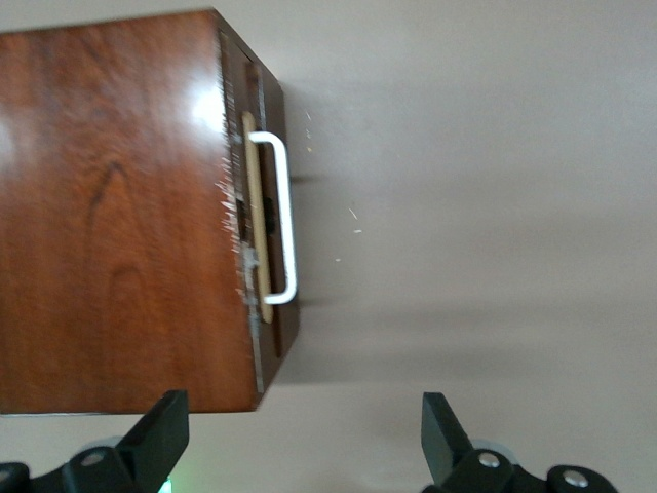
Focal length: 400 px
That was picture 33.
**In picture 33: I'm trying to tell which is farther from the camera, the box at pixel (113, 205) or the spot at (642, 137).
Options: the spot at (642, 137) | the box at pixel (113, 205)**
the spot at (642, 137)

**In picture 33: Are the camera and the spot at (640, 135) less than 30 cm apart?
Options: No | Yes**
No

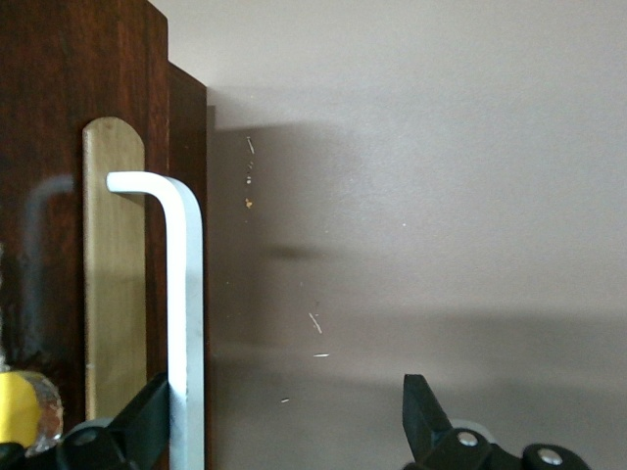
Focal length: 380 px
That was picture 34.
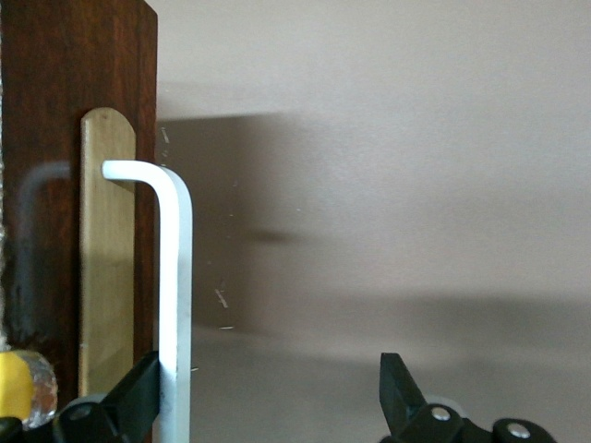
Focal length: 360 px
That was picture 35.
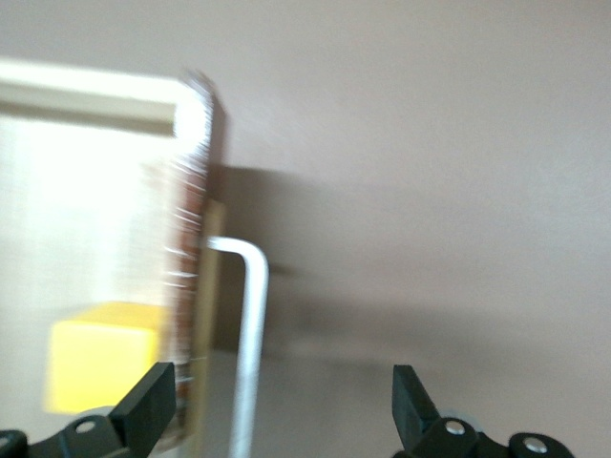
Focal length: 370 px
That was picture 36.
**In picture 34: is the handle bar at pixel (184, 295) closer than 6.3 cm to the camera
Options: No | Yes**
No

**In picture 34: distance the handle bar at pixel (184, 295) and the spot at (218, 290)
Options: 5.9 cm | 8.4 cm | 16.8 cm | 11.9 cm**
16.8 cm

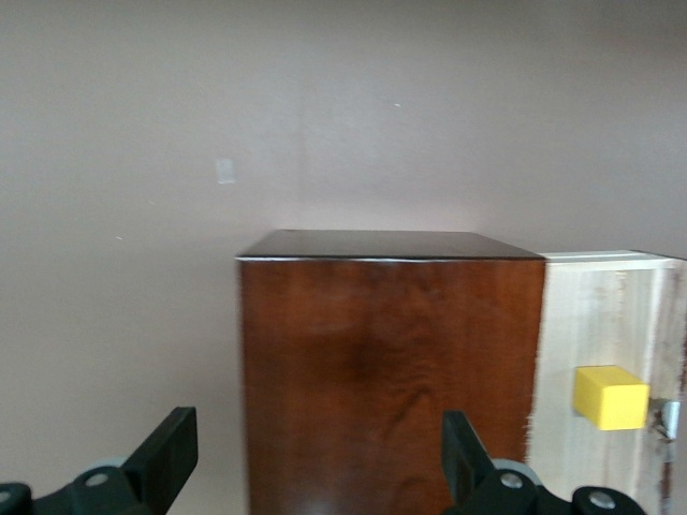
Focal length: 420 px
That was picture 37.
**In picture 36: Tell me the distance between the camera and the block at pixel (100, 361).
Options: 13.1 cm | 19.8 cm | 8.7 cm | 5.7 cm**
19.8 cm

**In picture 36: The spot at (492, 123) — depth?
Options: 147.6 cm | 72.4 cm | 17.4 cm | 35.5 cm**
35.5 cm

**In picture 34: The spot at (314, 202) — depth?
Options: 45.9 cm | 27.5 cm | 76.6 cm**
27.5 cm

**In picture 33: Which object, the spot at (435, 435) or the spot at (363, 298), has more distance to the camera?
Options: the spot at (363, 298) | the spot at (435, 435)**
the spot at (363, 298)

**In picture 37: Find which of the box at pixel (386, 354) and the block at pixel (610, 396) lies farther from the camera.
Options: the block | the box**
the block

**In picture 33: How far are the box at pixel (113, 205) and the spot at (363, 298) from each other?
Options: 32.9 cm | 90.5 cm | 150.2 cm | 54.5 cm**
32.9 cm

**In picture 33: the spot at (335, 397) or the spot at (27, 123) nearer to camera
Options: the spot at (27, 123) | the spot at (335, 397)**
the spot at (27, 123)

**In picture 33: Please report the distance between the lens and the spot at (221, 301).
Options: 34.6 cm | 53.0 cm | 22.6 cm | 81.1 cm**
34.6 cm

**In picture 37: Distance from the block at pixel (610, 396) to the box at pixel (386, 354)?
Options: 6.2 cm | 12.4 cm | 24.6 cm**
24.6 cm

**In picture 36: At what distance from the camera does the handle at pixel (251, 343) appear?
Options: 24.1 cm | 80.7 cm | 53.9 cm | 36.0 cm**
24.1 cm

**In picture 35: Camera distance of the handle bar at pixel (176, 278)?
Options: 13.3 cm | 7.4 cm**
13.3 cm

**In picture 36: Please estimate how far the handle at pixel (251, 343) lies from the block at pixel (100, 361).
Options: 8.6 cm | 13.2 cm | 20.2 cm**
8.6 cm

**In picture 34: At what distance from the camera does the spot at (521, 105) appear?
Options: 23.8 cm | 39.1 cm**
23.8 cm

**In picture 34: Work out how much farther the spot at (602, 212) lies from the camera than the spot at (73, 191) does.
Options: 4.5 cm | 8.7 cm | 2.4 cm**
8.7 cm

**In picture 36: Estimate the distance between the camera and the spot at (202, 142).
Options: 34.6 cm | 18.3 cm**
18.3 cm

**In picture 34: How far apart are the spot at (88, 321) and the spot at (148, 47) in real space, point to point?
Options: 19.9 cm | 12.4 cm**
12.4 cm

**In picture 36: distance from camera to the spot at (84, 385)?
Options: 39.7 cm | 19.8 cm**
19.8 cm

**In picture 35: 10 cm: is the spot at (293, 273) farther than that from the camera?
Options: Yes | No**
Yes

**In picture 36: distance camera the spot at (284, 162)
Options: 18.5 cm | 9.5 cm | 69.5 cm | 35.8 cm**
35.8 cm

